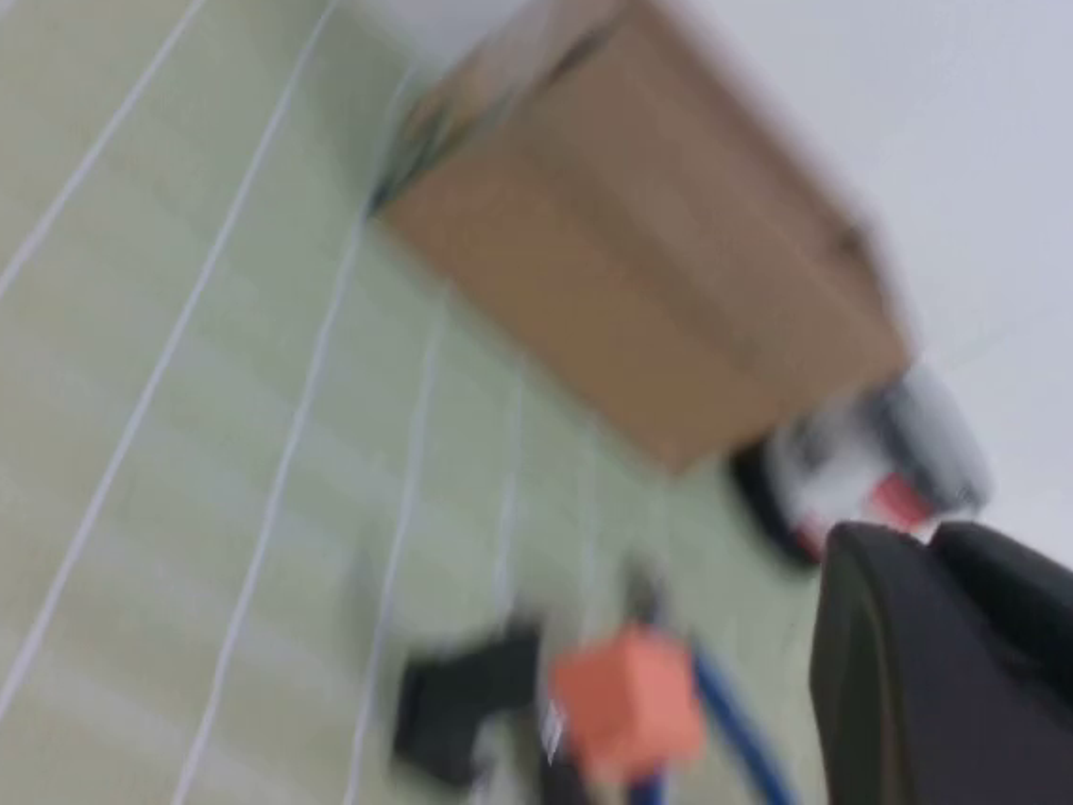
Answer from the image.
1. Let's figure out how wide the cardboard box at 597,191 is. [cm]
21.2 centimetres
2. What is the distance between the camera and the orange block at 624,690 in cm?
39.5 centimetres
